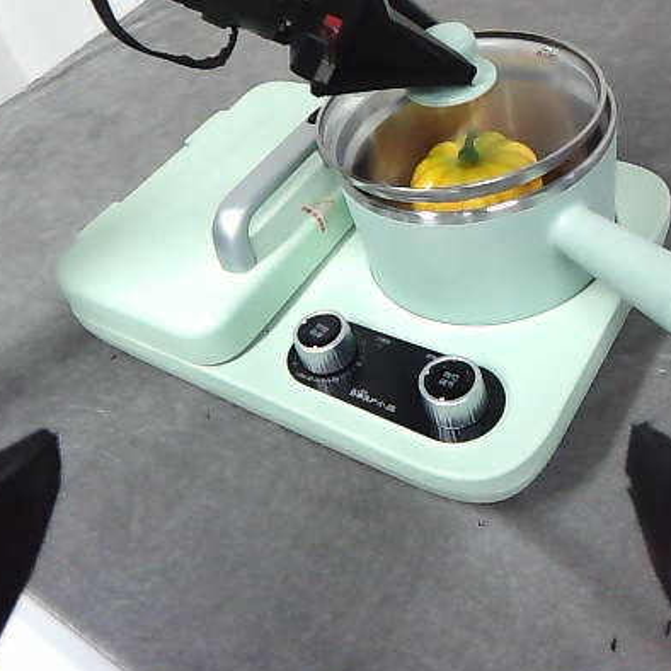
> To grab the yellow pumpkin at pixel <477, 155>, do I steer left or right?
Right
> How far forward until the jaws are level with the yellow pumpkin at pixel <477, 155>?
13.6 in
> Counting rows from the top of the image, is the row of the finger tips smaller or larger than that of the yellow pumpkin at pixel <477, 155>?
Larger
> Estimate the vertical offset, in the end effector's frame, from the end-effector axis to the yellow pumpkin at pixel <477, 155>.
Down: 1.2 in
